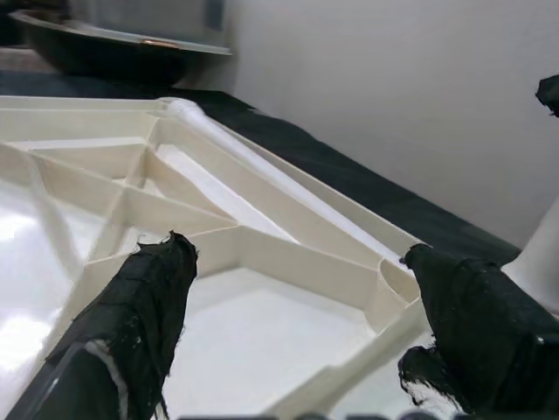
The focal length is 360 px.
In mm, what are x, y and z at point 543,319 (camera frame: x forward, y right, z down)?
(65, 48, 20)

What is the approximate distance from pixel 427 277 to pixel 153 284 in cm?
6.9

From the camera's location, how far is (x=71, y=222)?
24.6 cm

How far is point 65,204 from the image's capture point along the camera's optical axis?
0.261 meters

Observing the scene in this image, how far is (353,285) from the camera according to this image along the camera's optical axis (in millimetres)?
242

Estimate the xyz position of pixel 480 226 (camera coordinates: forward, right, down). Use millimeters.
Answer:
(496, 277, 20)

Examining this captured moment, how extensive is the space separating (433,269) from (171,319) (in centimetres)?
6.6

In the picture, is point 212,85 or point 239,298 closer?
point 239,298

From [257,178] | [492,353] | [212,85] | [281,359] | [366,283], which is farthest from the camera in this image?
[212,85]

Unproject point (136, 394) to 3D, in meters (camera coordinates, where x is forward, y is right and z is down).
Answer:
(0.066, -0.027, 0.034)

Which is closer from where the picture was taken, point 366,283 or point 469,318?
point 469,318

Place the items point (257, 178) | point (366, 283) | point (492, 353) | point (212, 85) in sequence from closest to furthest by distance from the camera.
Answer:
1. point (492, 353)
2. point (366, 283)
3. point (257, 178)
4. point (212, 85)

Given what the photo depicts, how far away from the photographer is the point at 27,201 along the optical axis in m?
0.259

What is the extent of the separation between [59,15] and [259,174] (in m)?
0.694

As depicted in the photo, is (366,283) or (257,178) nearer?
(366,283)

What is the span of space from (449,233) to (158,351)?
43.4cm

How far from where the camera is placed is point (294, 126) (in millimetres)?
723

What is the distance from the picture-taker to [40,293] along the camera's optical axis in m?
0.194

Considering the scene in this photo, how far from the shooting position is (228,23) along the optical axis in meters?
0.803

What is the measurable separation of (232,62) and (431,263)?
0.844 m

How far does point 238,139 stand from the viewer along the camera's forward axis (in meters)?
0.408

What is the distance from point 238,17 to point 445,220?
0.646 meters

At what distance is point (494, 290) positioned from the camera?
73 millimetres
